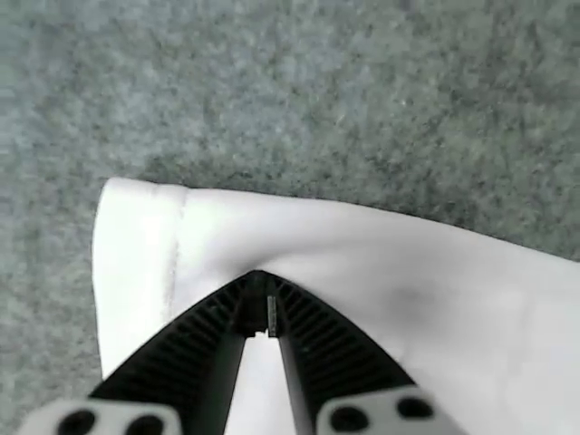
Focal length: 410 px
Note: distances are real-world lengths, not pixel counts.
What is the Euclidean distance between point (102, 179) and point (68, 255)? Tell me briefly.
Somewhere around 2.4 cm.

What is the Euclidean distance between point (189, 208) and point (285, 107)? Tell me briefly.
Somewhere around 3.5 cm.

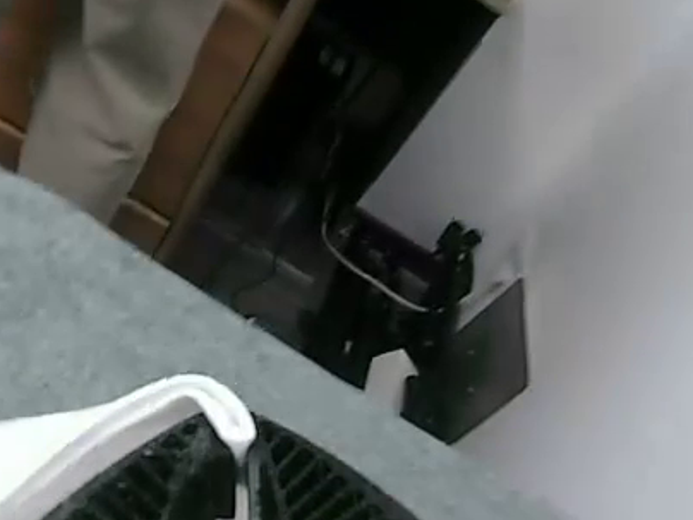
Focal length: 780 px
What is the Euclidean distance between point (589, 469) and point (476, 357)? Tell me briefly.
Somewhere around 34.8 cm.

What is the Euclidean distance between point (510, 385) and point (661, 54)? Tell me briefly.
Somewhere around 52.2 cm.

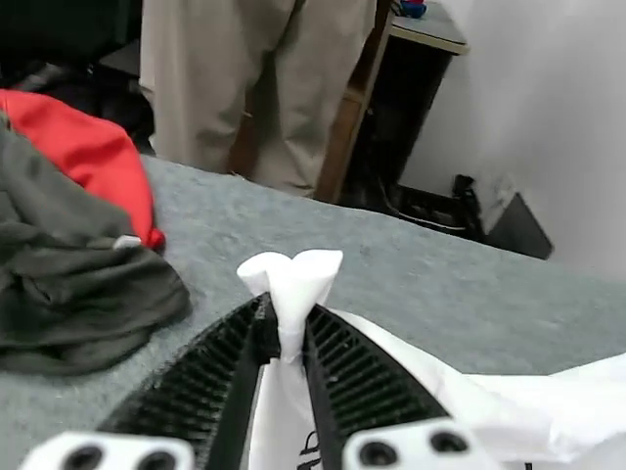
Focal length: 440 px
What is the Euclidean distance between point (216, 397) and point (455, 71)? Tell me briefly.
Somewhere around 136.9 cm.

What is the Euclidean distance between point (43, 338) and point (78, 95)? Tell me briefly.
Somewhere around 187.4 cm.

